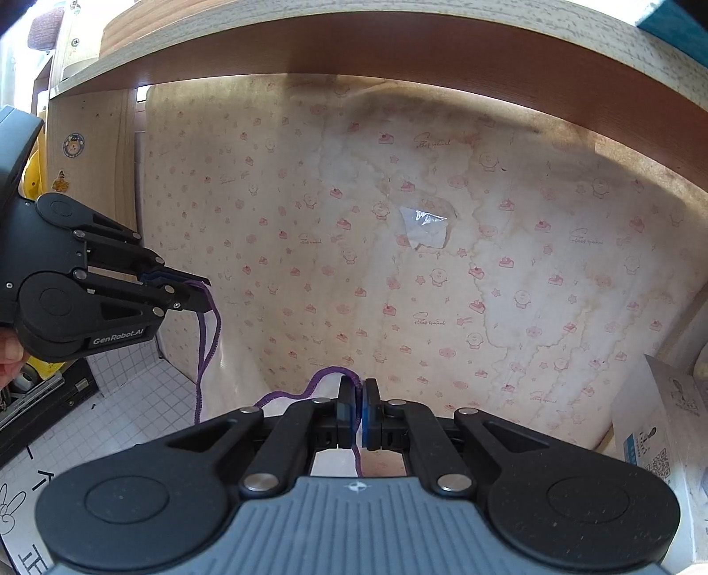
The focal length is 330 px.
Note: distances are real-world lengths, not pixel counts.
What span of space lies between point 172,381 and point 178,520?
53.2 cm

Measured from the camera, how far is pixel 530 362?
0.692 ft

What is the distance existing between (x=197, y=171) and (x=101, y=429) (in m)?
0.397

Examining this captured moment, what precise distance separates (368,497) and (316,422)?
4.8 centimetres

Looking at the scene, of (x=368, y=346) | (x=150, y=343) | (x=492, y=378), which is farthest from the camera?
(x=150, y=343)

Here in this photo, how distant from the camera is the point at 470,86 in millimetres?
148

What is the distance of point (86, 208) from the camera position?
16.0cm

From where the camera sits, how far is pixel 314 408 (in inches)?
3.87

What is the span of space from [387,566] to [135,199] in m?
0.510

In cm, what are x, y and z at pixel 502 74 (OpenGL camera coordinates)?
(6.8, 10.8, -11.4)

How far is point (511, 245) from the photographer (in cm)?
18.8

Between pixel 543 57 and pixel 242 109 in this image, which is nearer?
pixel 543 57

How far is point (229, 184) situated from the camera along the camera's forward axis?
0.281 metres

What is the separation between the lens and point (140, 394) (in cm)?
43.9

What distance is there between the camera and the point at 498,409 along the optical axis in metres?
0.240

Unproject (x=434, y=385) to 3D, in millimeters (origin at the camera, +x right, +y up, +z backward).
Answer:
(63, -64, -260)

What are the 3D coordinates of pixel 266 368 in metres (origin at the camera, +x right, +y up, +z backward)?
(-0.103, -0.069, -0.363)

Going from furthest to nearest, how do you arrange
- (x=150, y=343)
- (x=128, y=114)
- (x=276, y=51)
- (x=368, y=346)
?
(x=150, y=343)
(x=128, y=114)
(x=368, y=346)
(x=276, y=51)

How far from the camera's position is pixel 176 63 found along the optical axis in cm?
18.3

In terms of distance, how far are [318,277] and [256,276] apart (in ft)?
0.228

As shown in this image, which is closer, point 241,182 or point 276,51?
point 276,51

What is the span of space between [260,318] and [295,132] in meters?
0.183
